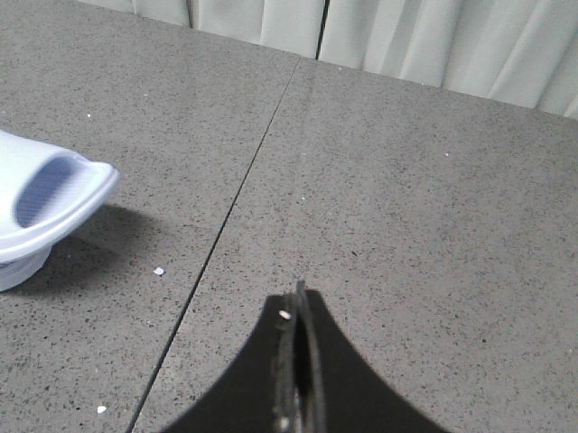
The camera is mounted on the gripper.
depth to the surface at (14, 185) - 285 mm
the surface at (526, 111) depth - 648 mm
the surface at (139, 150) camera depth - 472 mm
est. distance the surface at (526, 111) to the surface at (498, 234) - 288 mm
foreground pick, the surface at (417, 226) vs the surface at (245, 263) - The surface at (245, 263)
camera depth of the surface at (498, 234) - 455 mm
